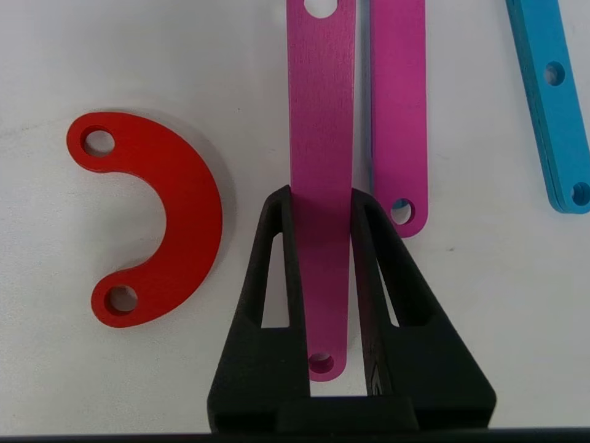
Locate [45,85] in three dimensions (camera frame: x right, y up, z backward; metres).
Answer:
(-0.080, 0.044, -0.125)

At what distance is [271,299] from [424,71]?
98mm

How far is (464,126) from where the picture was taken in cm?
15.8

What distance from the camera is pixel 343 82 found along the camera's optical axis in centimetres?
10.9

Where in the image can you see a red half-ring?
(174, 203)

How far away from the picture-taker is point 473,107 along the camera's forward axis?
0.158m

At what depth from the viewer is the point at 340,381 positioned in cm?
14.8

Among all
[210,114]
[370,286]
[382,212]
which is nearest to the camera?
[370,286]

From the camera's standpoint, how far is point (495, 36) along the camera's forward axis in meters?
0.160

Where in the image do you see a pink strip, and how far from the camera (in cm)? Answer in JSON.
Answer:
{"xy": [320, 123], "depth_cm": 11.2}

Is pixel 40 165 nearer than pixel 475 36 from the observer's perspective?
Yes

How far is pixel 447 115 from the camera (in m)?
0.156

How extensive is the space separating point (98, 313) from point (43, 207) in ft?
0.126

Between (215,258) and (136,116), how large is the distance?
53mm

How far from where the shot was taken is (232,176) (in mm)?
138

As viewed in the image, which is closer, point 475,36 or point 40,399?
point 40,399

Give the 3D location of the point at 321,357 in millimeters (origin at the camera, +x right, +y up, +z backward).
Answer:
(9, -49, -142)

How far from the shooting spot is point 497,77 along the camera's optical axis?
16.1 cm

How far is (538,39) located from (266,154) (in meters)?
0.118
